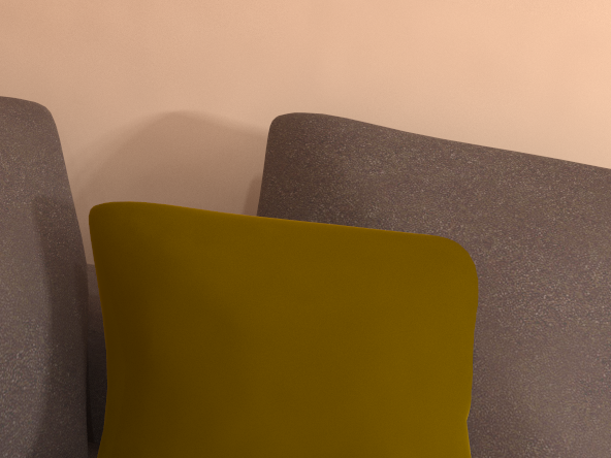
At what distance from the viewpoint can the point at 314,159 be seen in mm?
1484

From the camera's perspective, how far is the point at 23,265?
1.29m

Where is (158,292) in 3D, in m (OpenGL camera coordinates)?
(-0.20, -0.08, -1.21)

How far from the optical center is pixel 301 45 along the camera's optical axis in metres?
1.75

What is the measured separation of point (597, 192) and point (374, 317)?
17.6 inches

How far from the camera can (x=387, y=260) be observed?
128 cm

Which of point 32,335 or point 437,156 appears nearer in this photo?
point 32,335

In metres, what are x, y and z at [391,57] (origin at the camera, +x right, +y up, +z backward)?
(0.16, 0.32, -1.74)

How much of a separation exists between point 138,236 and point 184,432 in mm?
273

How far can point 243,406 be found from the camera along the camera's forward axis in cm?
115

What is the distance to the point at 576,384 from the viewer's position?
127 centimetres

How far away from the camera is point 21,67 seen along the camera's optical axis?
1815 mm

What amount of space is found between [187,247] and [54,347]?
285 millimetres

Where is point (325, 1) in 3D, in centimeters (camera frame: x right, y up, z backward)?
(4, 42, -172)

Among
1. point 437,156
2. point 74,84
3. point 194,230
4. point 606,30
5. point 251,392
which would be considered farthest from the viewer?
point 74,84

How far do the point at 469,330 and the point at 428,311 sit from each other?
0.08 meters

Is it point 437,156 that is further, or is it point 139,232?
point 437,156

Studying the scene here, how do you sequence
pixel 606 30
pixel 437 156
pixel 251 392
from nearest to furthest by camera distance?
pixel 251 392
pixel 437 156
pixel 606 30

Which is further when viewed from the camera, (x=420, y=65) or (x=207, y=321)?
(x=420, y=65)

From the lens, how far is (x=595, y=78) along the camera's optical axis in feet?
5.62

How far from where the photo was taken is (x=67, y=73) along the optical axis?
1.81 meters

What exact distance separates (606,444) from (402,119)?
0.75 m

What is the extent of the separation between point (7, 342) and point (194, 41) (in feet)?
2.50
